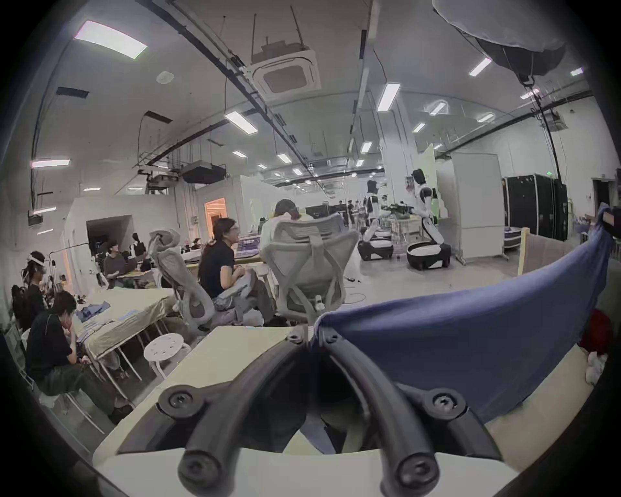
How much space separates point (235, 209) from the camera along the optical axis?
6376 millimetres

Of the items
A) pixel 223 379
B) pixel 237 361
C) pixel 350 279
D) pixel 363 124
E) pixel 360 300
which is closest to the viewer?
pixel 223 379

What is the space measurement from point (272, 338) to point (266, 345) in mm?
61

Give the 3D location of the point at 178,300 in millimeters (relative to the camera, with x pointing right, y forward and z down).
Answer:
(-942, 1060, 365)

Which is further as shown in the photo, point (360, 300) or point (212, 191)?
point (212, 191)

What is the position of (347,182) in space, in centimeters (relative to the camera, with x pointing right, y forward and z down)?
(146.2, 691.7, -264.3)

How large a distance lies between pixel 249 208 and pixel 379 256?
5052mm

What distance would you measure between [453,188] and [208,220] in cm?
781.3

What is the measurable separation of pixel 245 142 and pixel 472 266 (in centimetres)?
812.6

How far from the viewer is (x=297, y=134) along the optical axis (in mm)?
6751

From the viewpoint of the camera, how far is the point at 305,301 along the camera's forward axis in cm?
99.6

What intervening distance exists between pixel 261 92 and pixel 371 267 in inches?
139.34

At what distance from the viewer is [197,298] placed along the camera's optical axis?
1051 millimetres

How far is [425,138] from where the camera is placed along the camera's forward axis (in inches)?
223.50

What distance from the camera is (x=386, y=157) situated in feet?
16.283

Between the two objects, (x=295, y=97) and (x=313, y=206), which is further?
(x=313, y=206)

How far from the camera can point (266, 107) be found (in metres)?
3.458

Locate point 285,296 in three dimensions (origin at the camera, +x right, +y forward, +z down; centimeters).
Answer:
(-14.5, 101.5, 26.9)

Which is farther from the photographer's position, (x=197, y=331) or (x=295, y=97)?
(x=295, y=97)

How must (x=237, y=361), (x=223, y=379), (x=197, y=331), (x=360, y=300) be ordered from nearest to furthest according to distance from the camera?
(x=223, y=379) → (x=237, y=361) → (x=197, y=331) → (x=360, y=300)

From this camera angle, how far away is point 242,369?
0.633 meters

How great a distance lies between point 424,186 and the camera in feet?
7.425

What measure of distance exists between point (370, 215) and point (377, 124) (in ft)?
12.219
